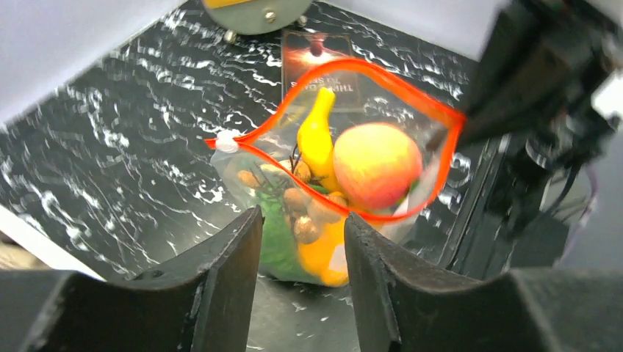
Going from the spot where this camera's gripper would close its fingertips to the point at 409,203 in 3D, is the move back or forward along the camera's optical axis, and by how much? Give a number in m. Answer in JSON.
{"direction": "forward", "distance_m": 0.092}

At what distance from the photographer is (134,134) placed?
1.709 ft

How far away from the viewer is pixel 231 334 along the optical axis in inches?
3.74

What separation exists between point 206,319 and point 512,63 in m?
0.226

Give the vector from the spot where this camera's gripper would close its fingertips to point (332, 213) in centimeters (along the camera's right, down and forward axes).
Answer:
(2.3, 0.8, 10.2)

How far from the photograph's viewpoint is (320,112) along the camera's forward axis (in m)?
0.274

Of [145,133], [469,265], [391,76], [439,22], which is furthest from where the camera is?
[439,22]

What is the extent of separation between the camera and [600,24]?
16.4 cm

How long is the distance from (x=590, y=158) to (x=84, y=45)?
2.726ft

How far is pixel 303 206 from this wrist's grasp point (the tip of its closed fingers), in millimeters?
110

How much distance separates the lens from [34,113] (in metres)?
0.538

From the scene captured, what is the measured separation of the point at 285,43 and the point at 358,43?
0.152 meters

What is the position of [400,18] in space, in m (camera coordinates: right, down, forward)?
(0.209, -0.357, 0.700)

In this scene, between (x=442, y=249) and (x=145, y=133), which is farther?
(x=145, y=133)

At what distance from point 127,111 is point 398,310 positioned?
23.63 inches

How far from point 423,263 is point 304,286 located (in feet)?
1.115

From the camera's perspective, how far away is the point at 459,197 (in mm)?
479

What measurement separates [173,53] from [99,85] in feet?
0.483

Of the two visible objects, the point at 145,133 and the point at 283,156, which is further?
the point at 145,133

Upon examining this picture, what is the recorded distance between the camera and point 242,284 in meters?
0.110

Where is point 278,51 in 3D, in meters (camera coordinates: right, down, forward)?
(-0.056, -0.256, 0.636)

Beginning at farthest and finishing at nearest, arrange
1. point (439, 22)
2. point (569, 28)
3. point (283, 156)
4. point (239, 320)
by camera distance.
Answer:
point (439, 22), point (283, 156), point (569, 28), point (239, 320)

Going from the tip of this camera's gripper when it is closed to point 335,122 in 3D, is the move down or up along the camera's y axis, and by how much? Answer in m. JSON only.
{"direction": "up", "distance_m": 0.069}

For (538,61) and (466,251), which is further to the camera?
(466,251)

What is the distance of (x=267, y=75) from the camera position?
60.0cm

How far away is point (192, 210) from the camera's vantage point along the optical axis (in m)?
0.454

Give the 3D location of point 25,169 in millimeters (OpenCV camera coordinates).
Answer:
(-430, -15, 480)
